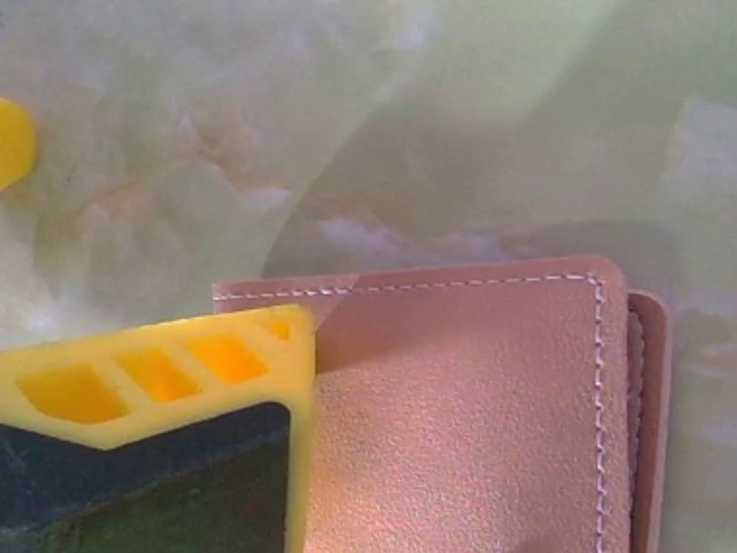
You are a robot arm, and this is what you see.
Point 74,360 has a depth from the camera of 8.6 cm.
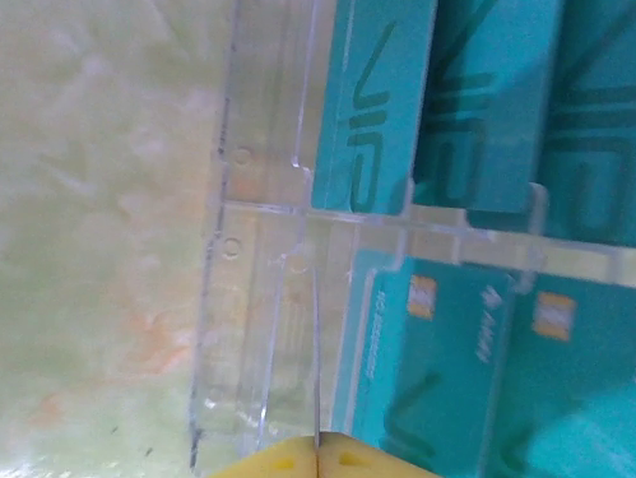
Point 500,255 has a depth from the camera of 13.7 cm.
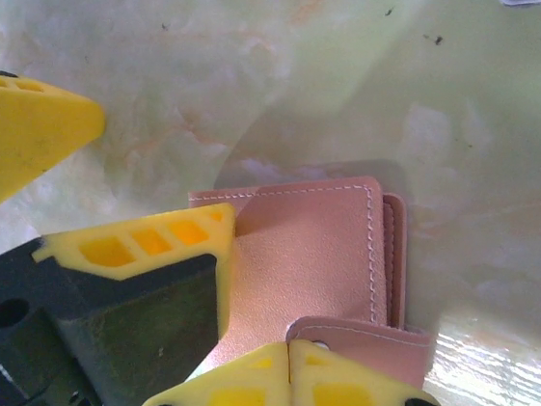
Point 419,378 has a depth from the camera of 10.0 cm.
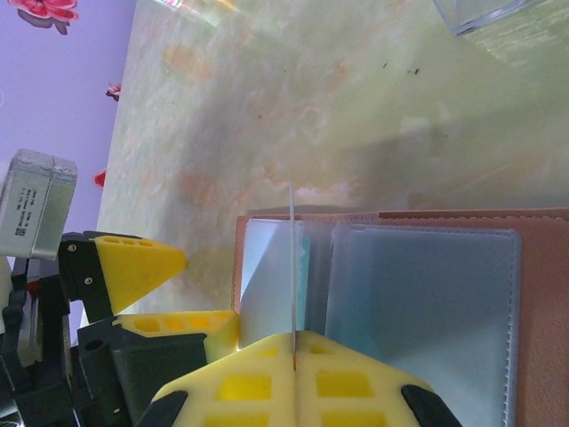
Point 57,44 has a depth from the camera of 61.9 cm.
